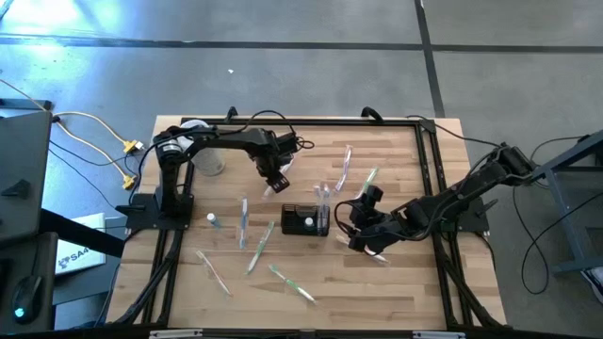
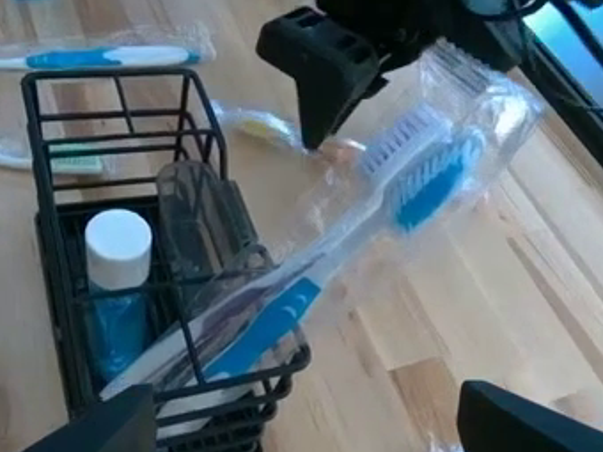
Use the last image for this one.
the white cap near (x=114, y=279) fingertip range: 4.4 in.
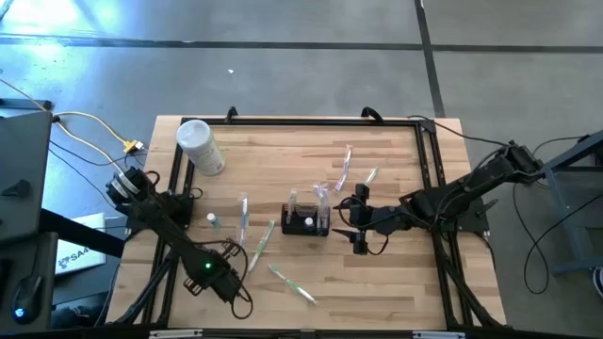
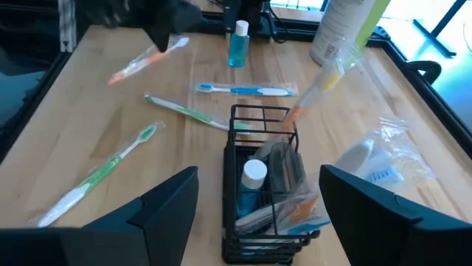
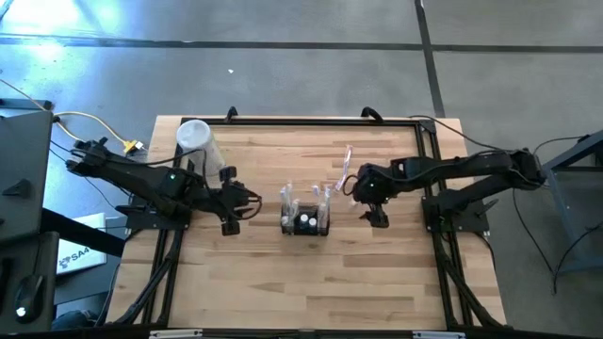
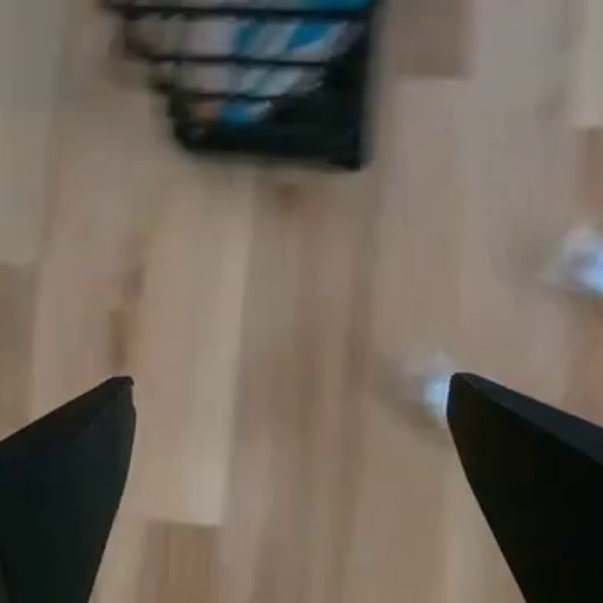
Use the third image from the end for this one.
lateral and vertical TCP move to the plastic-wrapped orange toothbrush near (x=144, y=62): Left 7.9 in; up 0.8 in.
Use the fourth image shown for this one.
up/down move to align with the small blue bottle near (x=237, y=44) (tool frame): Up 2.1 in.
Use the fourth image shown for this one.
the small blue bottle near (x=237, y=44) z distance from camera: 18.1 in.
